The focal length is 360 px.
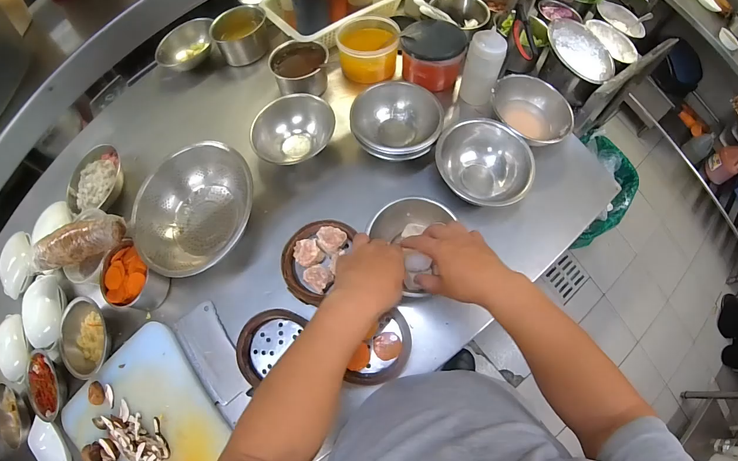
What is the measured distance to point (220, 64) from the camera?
0.79 m

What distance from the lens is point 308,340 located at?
14.01 inches

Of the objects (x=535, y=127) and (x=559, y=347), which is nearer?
(x=559, y=347)

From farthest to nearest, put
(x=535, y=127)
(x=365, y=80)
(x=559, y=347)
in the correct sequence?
(x=365, y=80) > (x=535, y=127) > (x=559, y=347)

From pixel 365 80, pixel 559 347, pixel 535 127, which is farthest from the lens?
pixel 365 80

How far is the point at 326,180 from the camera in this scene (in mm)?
706

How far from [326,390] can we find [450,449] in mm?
138

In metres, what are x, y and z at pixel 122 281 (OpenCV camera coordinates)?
(-0.446, 0.081, 0.535)

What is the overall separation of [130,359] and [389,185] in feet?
1.96

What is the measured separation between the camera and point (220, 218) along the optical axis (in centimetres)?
61.4

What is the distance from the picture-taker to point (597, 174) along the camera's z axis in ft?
2.16

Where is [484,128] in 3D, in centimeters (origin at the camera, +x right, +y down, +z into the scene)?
(20.6, -18.8, 61.7)

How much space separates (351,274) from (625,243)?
5.388 ft

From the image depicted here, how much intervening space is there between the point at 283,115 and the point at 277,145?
0.07m

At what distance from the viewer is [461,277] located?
422mm

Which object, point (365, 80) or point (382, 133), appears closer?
point (382, 133)

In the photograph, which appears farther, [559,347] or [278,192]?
[278,192]

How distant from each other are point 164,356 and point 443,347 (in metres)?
0.48

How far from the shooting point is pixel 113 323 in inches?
23.46

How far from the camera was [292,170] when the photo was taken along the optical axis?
705 mm

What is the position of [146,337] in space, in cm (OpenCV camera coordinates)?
(-41.9, 18.7, 55.8)

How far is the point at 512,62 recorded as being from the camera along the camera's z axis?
29.20 inches

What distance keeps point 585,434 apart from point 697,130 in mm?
2207
